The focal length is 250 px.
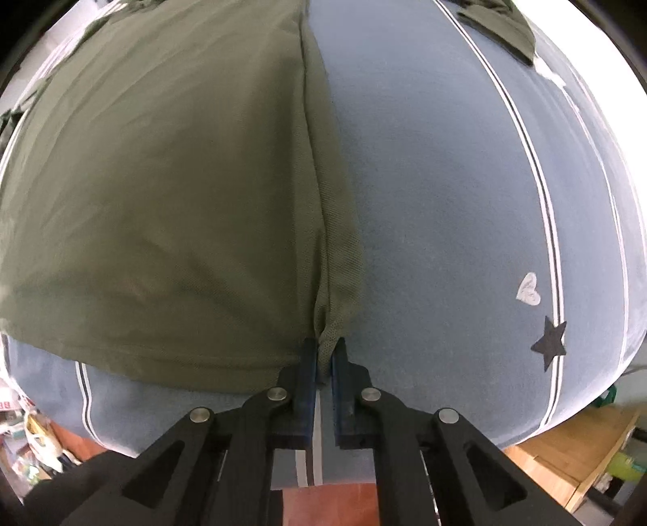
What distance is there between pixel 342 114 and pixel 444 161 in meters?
0.07

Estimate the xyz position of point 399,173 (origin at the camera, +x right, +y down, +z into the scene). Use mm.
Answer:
(44, -56, 127)

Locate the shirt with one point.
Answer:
(161, 182)

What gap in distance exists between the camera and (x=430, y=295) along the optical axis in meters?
0.12

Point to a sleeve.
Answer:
[502,24]

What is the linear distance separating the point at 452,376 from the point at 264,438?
11.2 cm

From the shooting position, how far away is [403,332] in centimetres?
12.0

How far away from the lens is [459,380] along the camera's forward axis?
0.12 meters

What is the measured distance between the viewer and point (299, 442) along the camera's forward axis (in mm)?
65

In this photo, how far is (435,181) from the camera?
129mm

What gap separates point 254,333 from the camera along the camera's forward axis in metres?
0.12

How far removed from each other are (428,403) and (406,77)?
0.22 metres

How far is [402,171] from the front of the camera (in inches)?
5.00

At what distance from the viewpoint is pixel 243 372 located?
11.7cm

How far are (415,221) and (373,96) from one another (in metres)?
0.09

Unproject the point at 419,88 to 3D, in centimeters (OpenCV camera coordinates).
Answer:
(7.3, -13.7, 13.5)
